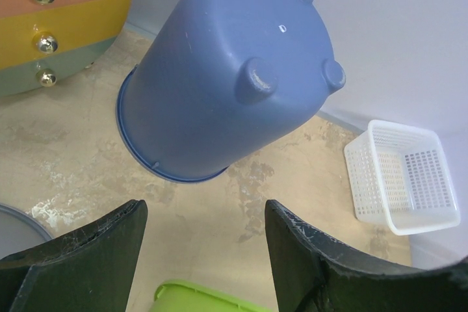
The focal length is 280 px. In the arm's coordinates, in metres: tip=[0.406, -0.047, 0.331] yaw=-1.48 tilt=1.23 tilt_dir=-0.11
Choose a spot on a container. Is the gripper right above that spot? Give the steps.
Container: pixel (236, 76)
Spot straight below the gripper: (107, 237)
Gap right in the picture ≈ 0.054 m
Gap up in the picture ≈ 0.129 m
Picture right, in the arm's axes = (cos(yaw), sin(yaw)) = (cos(-1.48), sin(-1.48)) = (0.091, -0.996)
Picture up, in the arm's axes = (-sin(yaw), cos(yaw)) = (0.996, 0.091)
Move = gap right · picture right + gap up · picture up = 0.054 · (0.091, -0.996) + 0.129 · (0.996, 0.091) = (0.133, -0.042) m
Goal = tip + move = (0.406, -0.047) + (0.133, -0.042) = (0.539, -0.089) m
Distance to move = √(0.133² + (-0.042)²) = 0.139 m
Lined up (within 0.02 m)? 0.139 ≥ 0.02, so no
